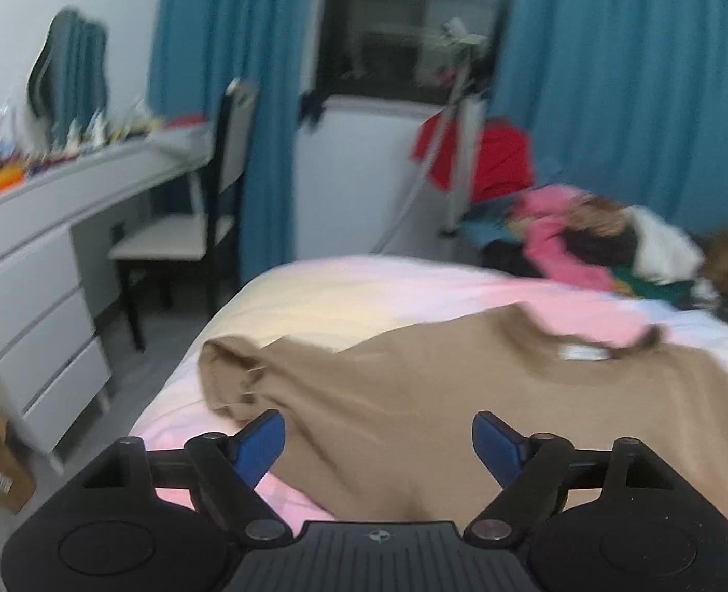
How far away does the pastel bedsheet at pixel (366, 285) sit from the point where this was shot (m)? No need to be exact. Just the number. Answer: 0.48
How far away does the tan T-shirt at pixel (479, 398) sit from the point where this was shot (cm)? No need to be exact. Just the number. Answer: 34
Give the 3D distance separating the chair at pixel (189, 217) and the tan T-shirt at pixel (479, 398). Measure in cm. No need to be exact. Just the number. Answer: 142
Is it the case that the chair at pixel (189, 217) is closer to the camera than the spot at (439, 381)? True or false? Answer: false
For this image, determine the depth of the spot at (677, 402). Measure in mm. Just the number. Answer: 316
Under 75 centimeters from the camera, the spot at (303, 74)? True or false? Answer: false
